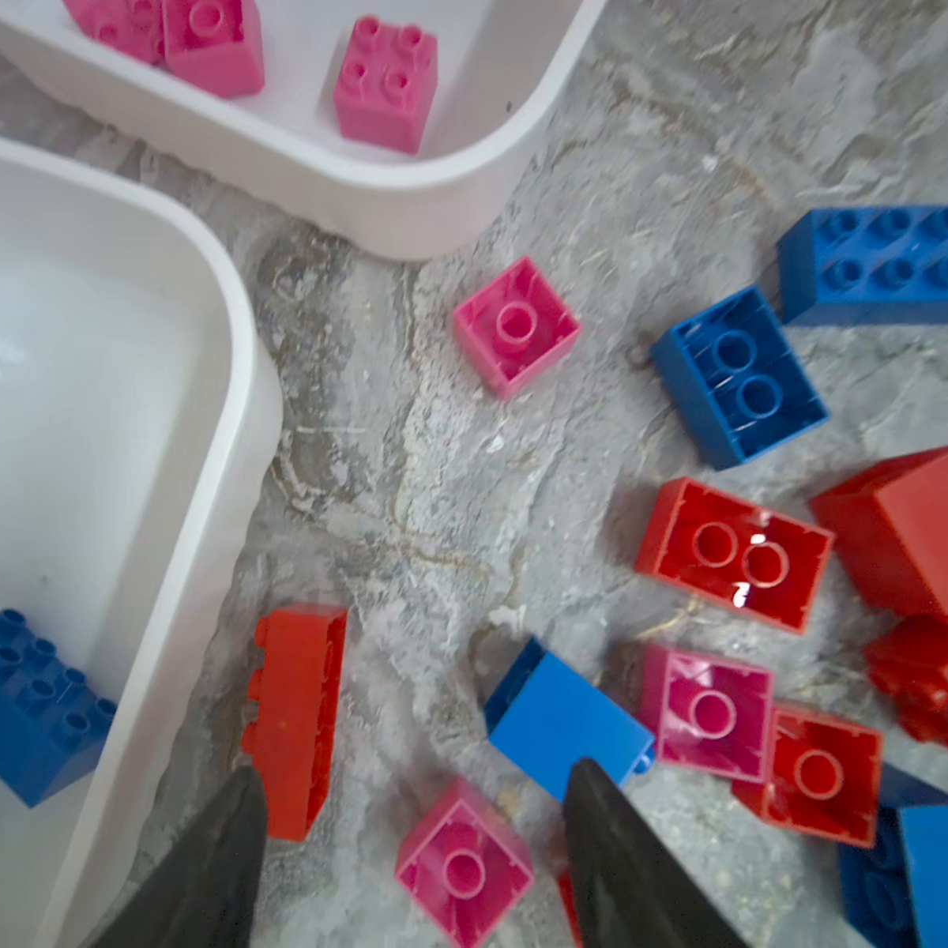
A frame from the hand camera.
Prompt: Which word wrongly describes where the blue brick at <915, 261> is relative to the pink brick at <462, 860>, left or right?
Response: left

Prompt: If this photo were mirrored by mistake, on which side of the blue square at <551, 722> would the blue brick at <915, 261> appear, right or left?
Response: left

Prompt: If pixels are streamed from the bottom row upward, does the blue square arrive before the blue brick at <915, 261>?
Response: yes

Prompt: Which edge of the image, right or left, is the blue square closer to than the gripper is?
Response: right

